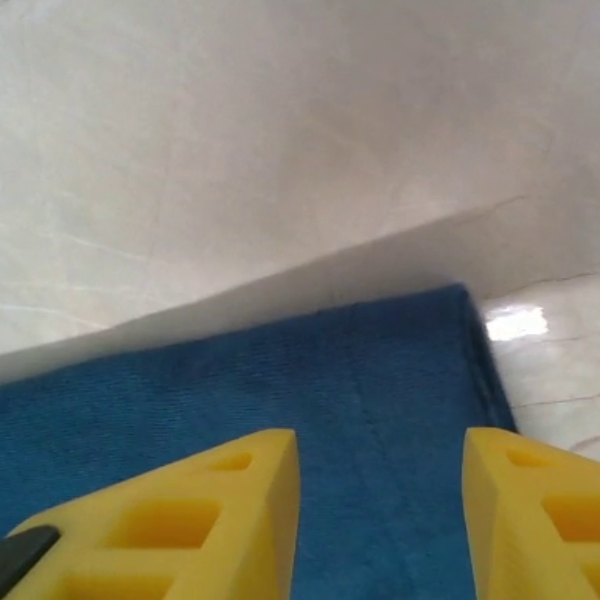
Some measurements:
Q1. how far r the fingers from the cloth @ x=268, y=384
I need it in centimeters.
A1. about 3.4 cm

